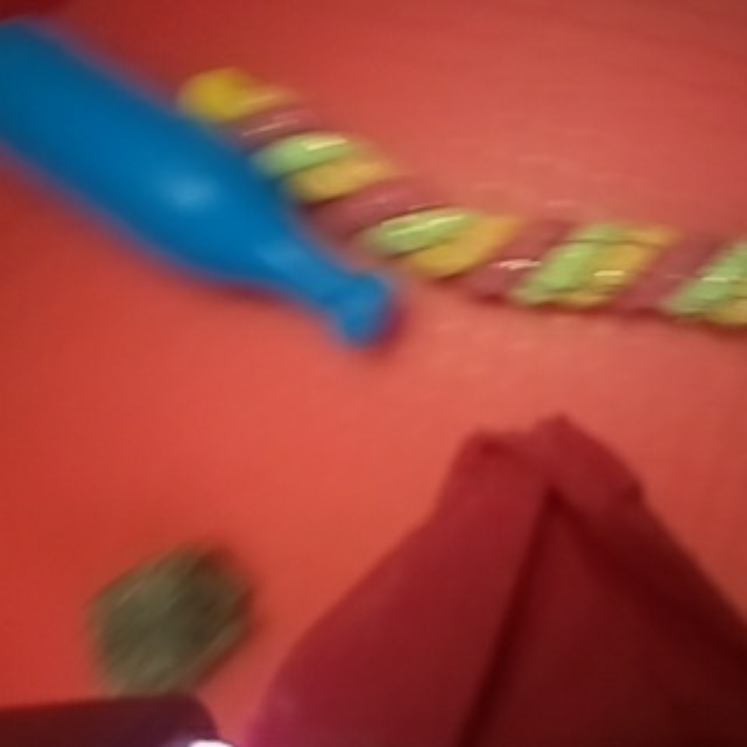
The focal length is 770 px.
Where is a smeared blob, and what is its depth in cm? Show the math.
Pixel: (171, 615)
Endpoints: (87, 627), (250, 613)
Size in the image = sqrt((250 - 87)^2 + (627 - 613)^2) = 164 px
True size ≈ 3.5 cm
Depth = focal length * true size / size in the image = 770 * 3.5 / 164 = 16.4 cm
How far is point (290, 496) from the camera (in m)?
0.184
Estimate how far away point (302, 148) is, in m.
0.164
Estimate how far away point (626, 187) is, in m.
0.169
